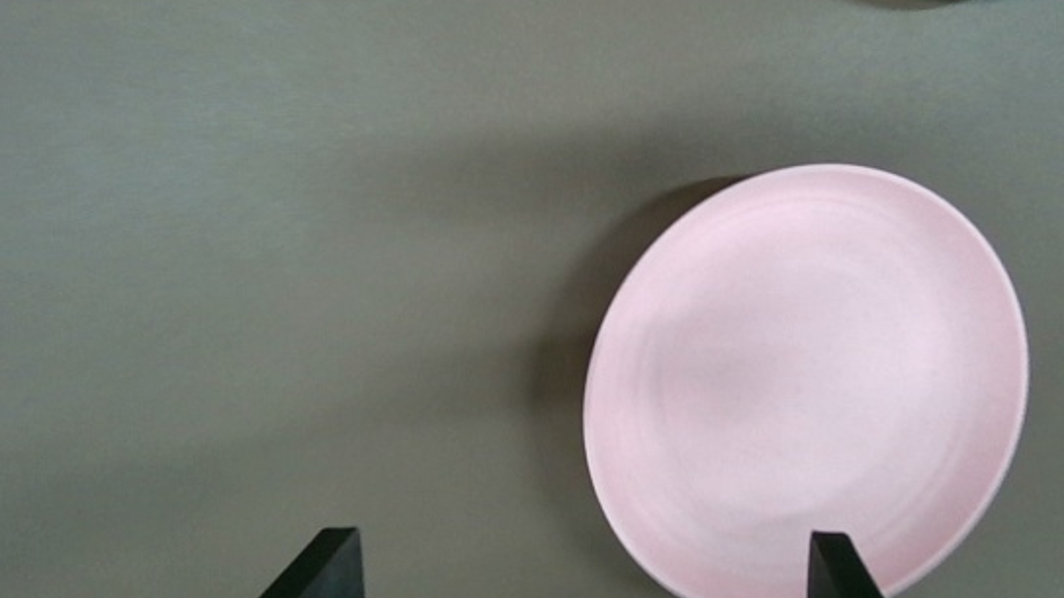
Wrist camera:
[request] Tell me the width of the pink plate in the real world. Use inches. Round it. Number only.
[reply] 8
[request] From this vantage point, how far off is the pink plate (inches)? Round it. Number only.
[reply] 13
